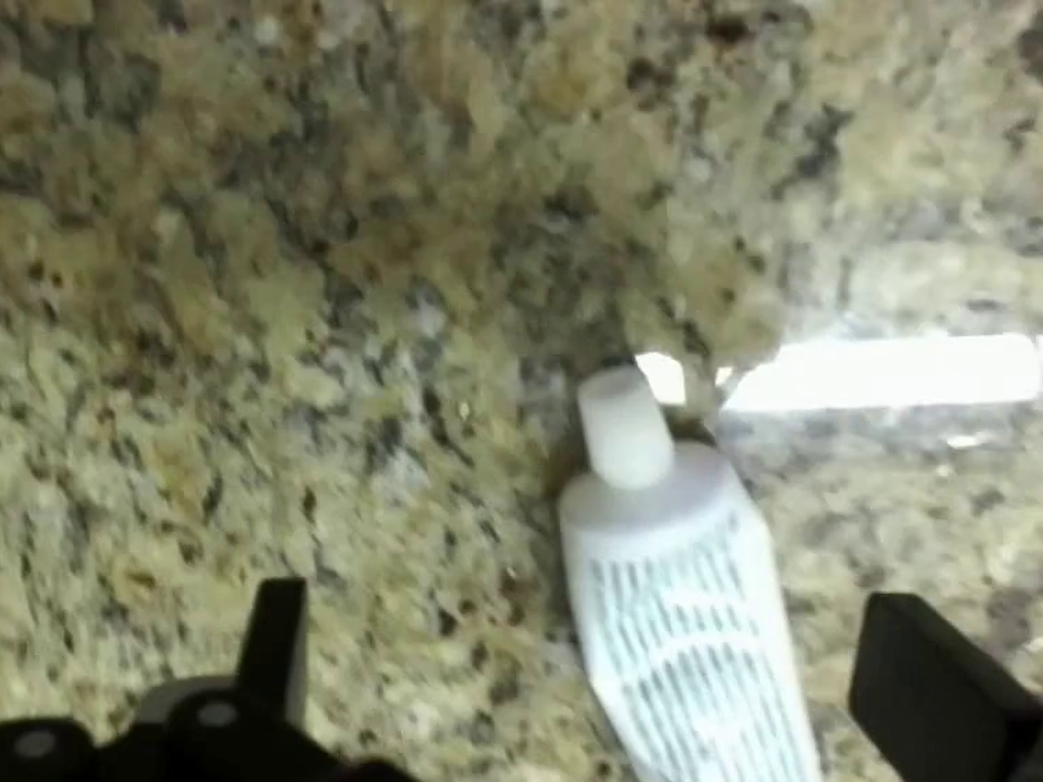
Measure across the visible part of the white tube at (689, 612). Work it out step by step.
Physical size ≈ 4.7 cm
Edges: (578, 638), (782, 592)
Size in pixels = sqrt((782 - 578)^2 + (638 - 592)^2) = 209 px
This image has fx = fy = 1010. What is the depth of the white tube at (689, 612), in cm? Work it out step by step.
Depth = focal length * physical size / size in pixels = 1010 * 4.7 / 209 = 22.7 cm
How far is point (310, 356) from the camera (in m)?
0.227
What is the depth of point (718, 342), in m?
0.216
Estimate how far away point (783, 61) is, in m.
0.193
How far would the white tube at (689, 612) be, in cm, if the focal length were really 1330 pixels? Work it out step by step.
Depth = focal length * physical size / size in pixels = 1330 * 4.7 / 209 = 29.9 cm
